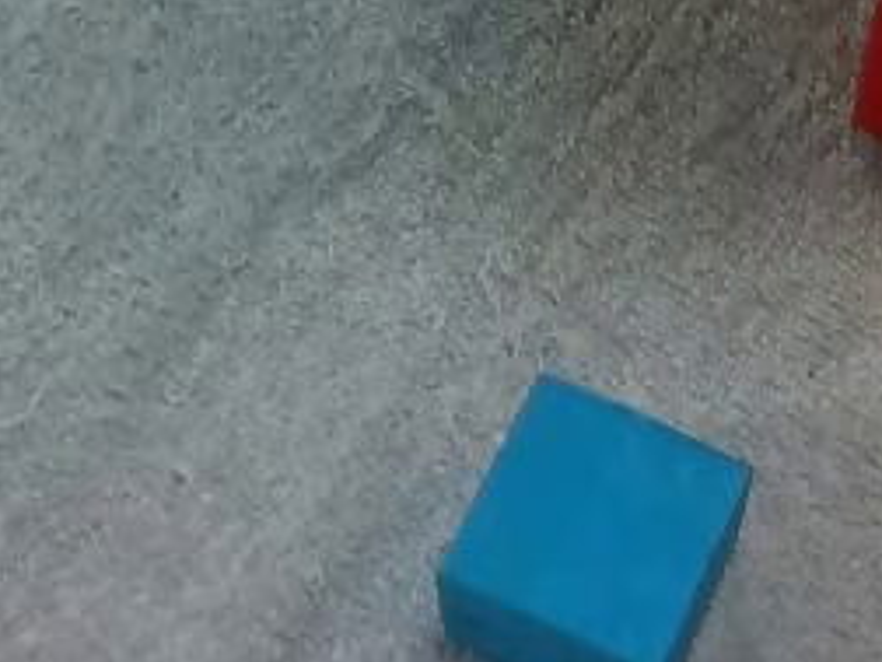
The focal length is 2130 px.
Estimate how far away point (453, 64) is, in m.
0.434
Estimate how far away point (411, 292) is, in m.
0.412
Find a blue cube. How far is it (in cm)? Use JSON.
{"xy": [589, 555], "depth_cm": 34.4}
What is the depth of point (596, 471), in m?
0.351
